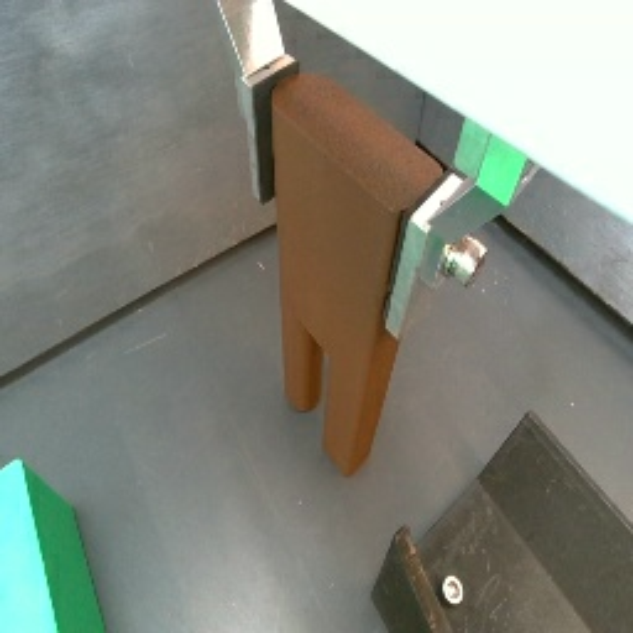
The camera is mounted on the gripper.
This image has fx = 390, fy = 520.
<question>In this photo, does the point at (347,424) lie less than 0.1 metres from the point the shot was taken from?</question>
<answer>No</answer>
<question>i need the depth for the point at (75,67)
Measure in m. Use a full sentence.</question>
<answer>The image puts the point at (75,67) at a depth of 0.259 metres.</answer>
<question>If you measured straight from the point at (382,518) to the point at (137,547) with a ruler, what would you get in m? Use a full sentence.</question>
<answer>A string stretched from the point at (382,518) to the point at (137,547) would measure 0.134 metres.</answer>
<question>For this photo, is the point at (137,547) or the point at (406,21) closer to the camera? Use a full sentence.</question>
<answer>Checking the point at (137,547) against the point at (406,21), the one with less depth is the point at (406,21).</answer>
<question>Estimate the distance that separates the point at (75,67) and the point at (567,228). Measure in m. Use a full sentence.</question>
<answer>The point at (75,67) and the point at (567,228) sit about 0.363 metres from each other.</answer>
